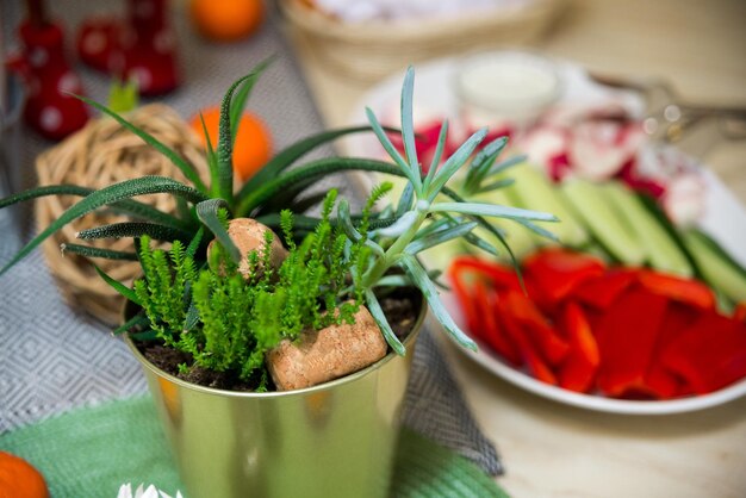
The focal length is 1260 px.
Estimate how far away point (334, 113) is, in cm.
83.3
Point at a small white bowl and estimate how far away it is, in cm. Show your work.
Pixel: (505, 87)
Endpoints: (455, 93), (559, 82)
Size in the image = sqrt((559 - 455)**2 + (93 - 82)**2) = 105 px
Physical size ~ 6.8 cm
Distance = focal length * physical size / size in the image = 1260 * 6.8 / 105 = 81.6 cm
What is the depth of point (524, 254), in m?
0.669
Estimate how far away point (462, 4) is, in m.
0.854
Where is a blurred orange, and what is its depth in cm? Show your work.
Pixel: (244, 139)
Endpoints: (197, 113), (268, 160)
Size in the image = sqrt((268 - 197)**2 + (160 - 113)**2) = 85 px
Physical size ~ 4.8 cm
Distance = focal length * physical size / size in the image = 1260 * 4.8 / 85 = 71.2 cm
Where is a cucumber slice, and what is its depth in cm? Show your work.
Pixel: (647, 230)
Endpoints: (608, 181), (685, 275)
Size in the image = sqrt((685 - 608)**2 + (275 - 181)**2) = 122 px
Physical size ~ 6.8 cm
Distance = focal length * physical size / size in the image = 1260 * 6.8 / 122 = 70.2 cm
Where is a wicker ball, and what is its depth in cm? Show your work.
Pixel: (103, 170)
Endpoints: (64, 294), (153, 104)
Size in the image = sqrt((153 - 64)**2 + (294 - 104)**2) = 210 px
Physical size ~ 10.1 cm
Distance = focal length * physical size / size in the image = 1260 * 10.1 / 210 = 60.6 cm
